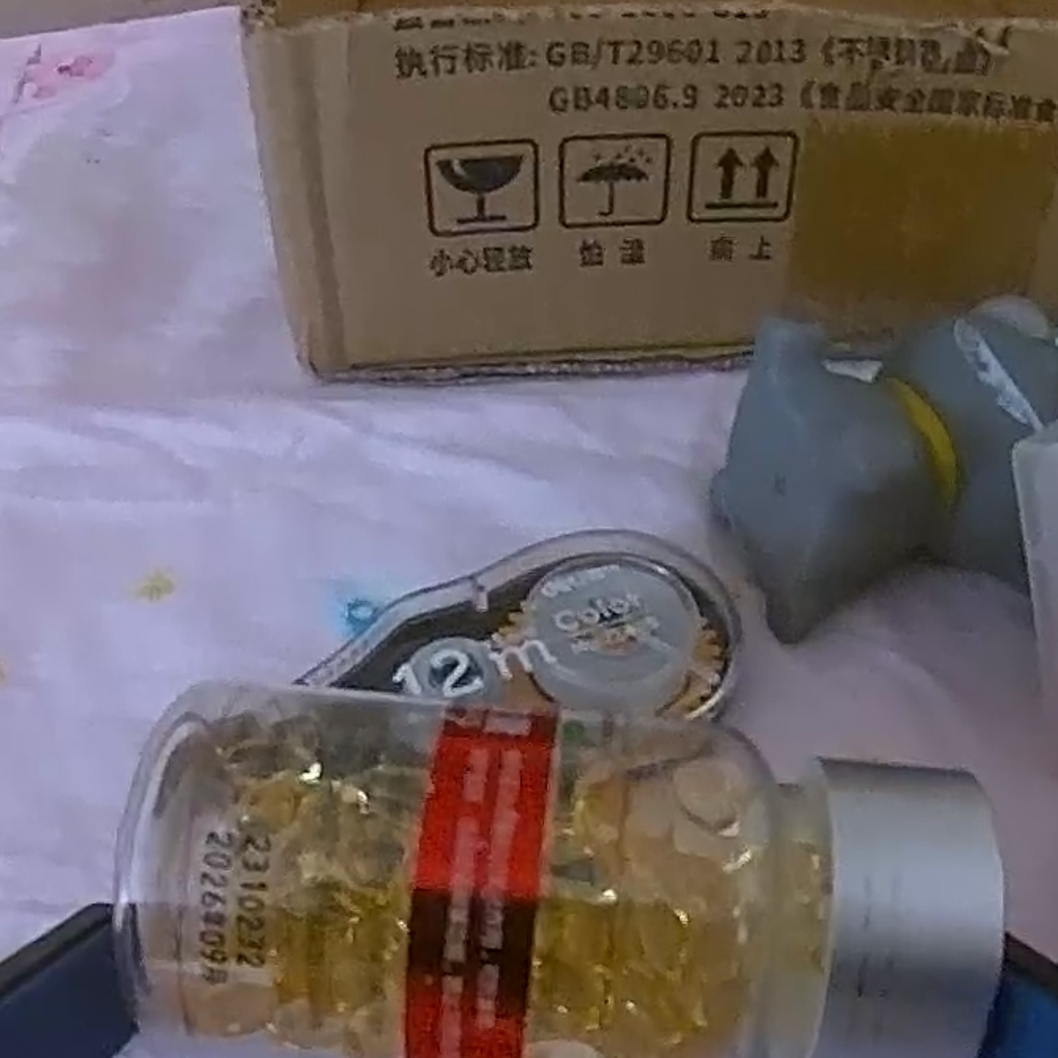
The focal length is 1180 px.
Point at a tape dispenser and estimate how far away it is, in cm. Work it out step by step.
Location: (579, 633)
Endpoints: (375, 616), (739, 629)
Size in pixels = √((739 - 375)² + (629 - 616)²) = 364 px
Physical size ≈ 5.7 cm
Distance = focal length · physical size / size in pixels = 1180 · 5.7 / 364 = 18.5 cm
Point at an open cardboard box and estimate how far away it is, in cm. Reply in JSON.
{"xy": [782, 180], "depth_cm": 20.5}
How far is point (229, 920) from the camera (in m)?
0.11
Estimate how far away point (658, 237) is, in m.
0.21
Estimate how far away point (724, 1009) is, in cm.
11.3
